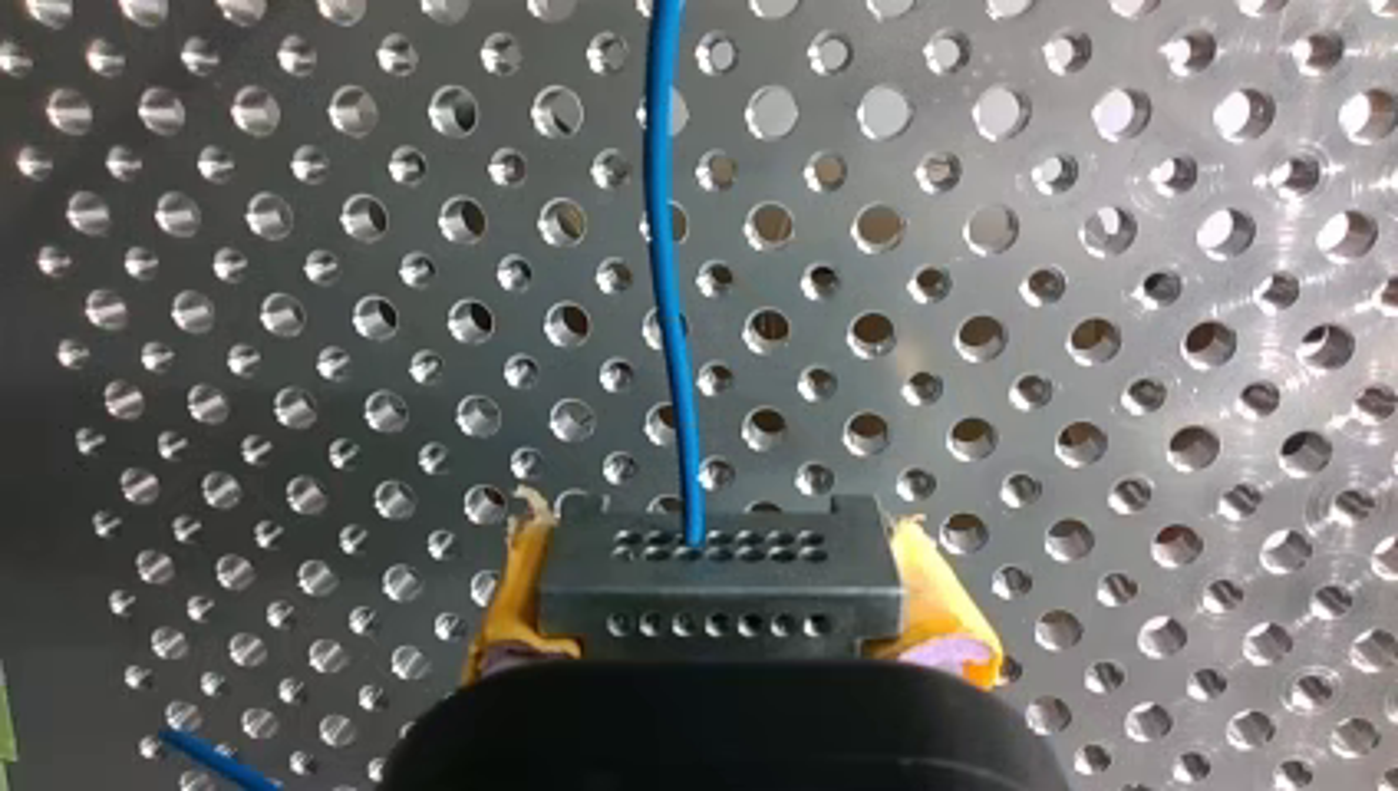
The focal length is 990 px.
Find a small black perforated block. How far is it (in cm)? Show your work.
Pixel: (783, 591)
Edges: (542, 578), (898, 578)
Size in pixels = 898 - 542 = 356 px
Real size: about 4.3 cm
Depth = focal length * real size / size in pixels = 990 * 4.3 / 356 = 12.0 cm
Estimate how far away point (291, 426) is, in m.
0.212
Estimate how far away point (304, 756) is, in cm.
24.1
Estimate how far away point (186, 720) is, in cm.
24.2
